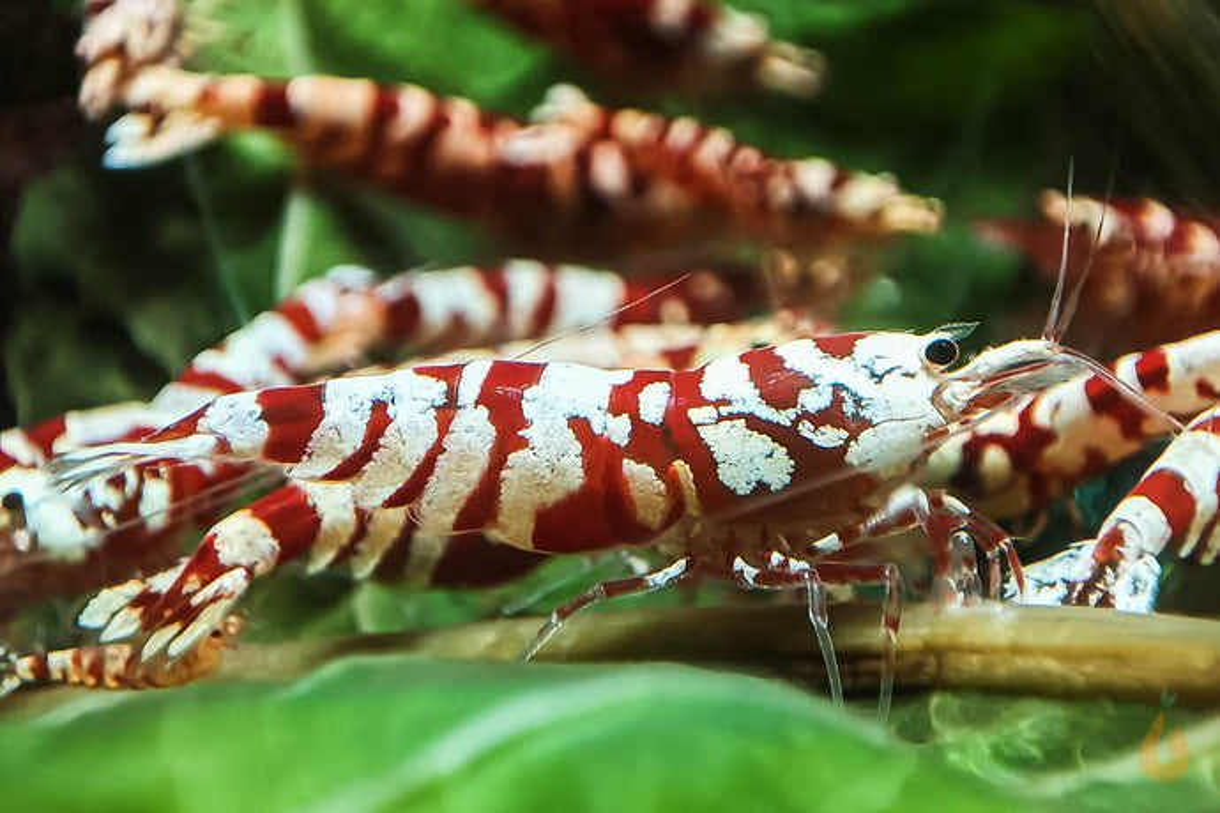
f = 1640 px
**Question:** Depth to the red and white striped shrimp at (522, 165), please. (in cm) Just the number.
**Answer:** 4.9

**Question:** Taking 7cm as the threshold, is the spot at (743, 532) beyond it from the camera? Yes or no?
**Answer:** no

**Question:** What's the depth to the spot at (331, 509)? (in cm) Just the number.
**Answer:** 3.2

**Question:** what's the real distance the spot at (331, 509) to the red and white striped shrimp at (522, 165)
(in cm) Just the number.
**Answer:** 2.0

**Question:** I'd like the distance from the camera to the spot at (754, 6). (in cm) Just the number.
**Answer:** 5.0

